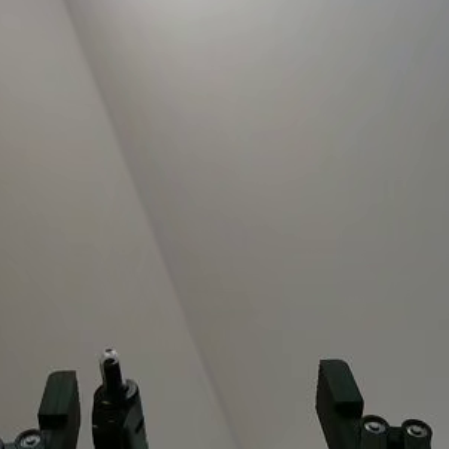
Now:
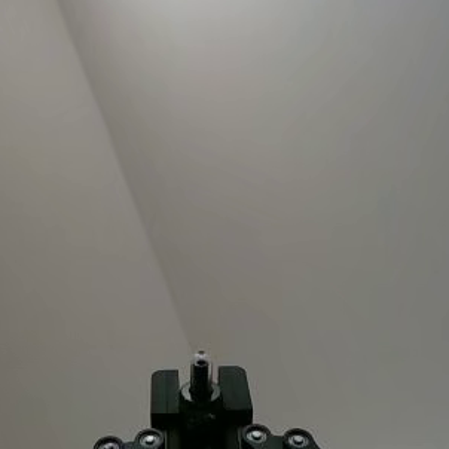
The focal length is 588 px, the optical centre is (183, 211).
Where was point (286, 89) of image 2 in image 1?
[287, 88]
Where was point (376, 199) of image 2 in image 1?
[379, 199]
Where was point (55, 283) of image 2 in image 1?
[58, 282]
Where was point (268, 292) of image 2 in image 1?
[271, 292]
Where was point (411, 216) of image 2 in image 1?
[413, 216]
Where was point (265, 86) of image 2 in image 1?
[267, 85]
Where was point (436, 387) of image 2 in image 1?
[439, 391]
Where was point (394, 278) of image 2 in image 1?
[397, 280]
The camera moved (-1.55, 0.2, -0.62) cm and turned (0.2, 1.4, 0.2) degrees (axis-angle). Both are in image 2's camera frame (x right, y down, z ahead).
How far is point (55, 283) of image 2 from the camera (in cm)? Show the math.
In image 1: (58, 282)
Lens distortion: small
With the camera's turn undone = (58, 282) rotated by (-0.2, -1.4, -0.2) degrees = (43, 285)
Shift in x = 43 − 55 = -12 px
Pixels from centre = 43 − 183 = -140 px
Depth = (focal length × move right − pixels from centre × move ahead) ÷ shift = (588 × (-1.55) − (-140) × (-0.62)) ÷ (-12) = (-911.4 − 86.8) ÷ (-12) = -998.2 ÷ (-12) = 83.2 cm
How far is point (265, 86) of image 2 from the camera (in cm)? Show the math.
In image 1: (267, 85)
Lens distortion: small
With the camera's turn undone = (267, 85) rotated by (-0.2, -1.4, -0.2) degrees = (252, 87)
Shift in x = 252 − 265 = -13 px
Pixels from centre = 252 − 183 = 69 px
Depth = (focal length × move right − pixels from centre × move ahead) ÷ shift = (588 × (-1.55) − 69 × (-0.62)) ÷ (-13) = (-911.4 − (-42.78)) ÷ (-13) = -868.62 ÷ (-13) = 66.8 cm
